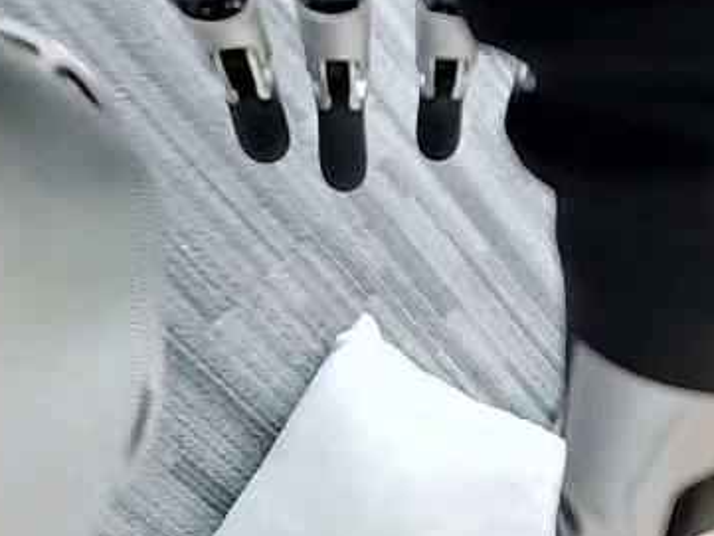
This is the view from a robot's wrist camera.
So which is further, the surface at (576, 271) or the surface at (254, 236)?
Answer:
the surface at (254, 236)
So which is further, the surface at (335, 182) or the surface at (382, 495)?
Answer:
the surface at (382, 495)
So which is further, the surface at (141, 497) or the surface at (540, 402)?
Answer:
the surface at (540, 402)
